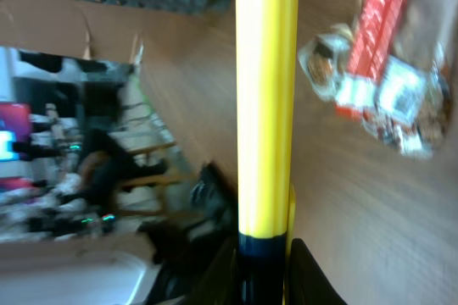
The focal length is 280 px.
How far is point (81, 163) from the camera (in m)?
1.82
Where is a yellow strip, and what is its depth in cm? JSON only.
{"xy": [266, 17], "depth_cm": 6.0}
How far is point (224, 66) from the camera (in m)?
0.43
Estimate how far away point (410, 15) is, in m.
0.19
